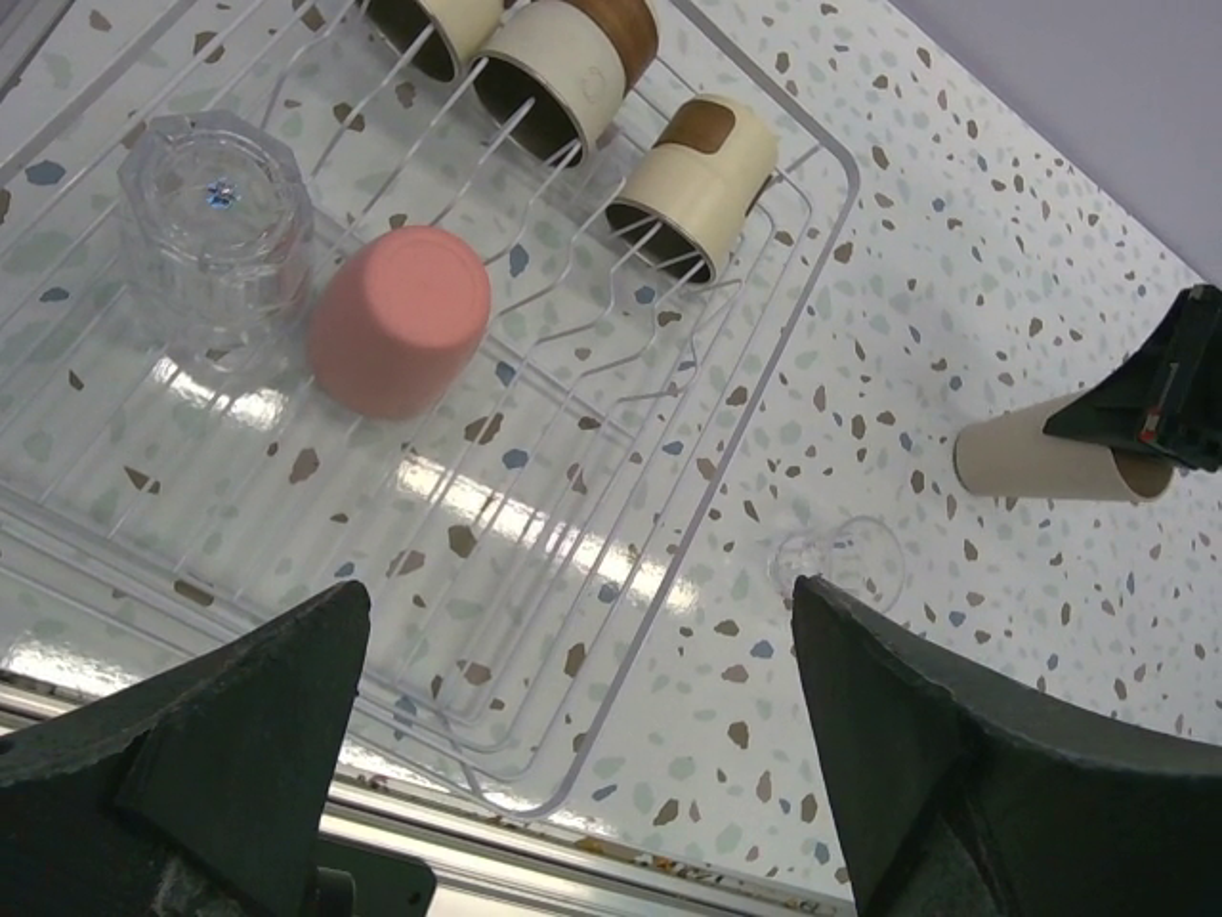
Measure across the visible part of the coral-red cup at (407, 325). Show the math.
Real size ≈ 6.4 cm
Endpoints: (334, 277), (465, 364)
Size in pixels = √((465 - 334)² + (364 - 277)²) = 157 px
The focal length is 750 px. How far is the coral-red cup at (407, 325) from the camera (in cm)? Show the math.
Depth = focal length × real size / size in pixels = 750 × 6.4 / 157 = 30.6 cm
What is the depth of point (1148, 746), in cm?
6.6
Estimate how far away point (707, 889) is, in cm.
46.4
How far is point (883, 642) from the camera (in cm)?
10.3
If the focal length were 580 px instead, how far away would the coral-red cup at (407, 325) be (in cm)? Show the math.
Depth = focal length × real size / size in pixels = 580 × 6.4 / 157 = 23.6 cm
